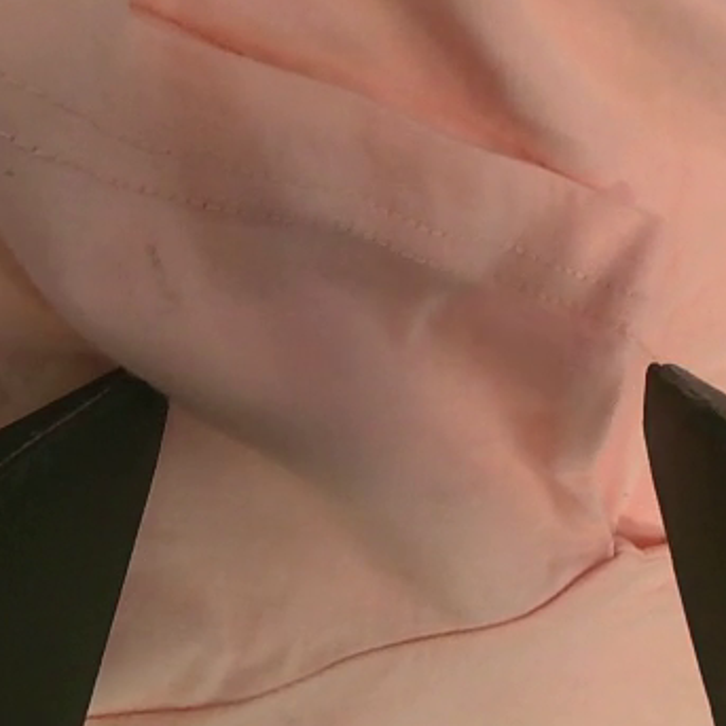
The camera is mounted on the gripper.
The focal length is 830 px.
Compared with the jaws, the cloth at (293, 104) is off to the left.
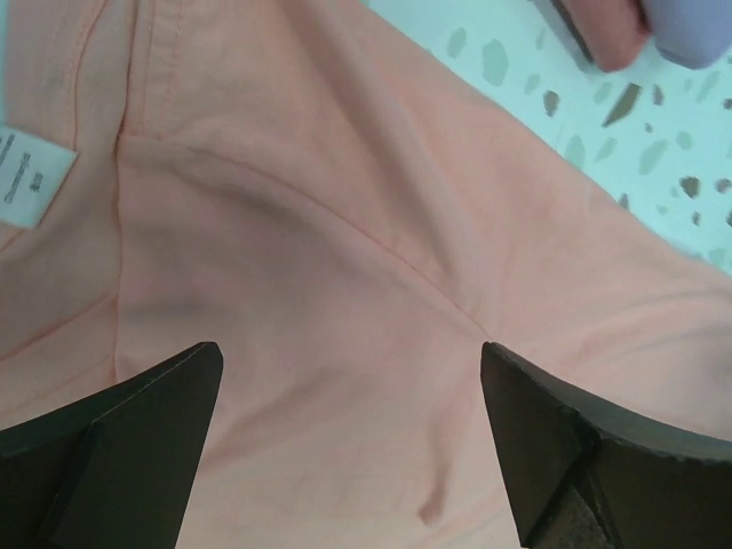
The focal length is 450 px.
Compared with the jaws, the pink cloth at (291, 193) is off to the left.
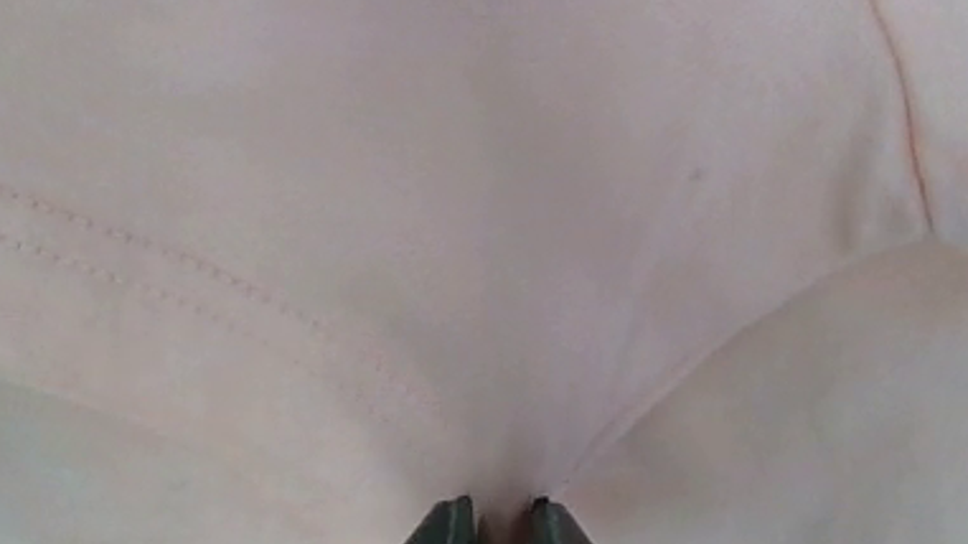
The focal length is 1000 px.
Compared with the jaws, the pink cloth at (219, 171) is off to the left.
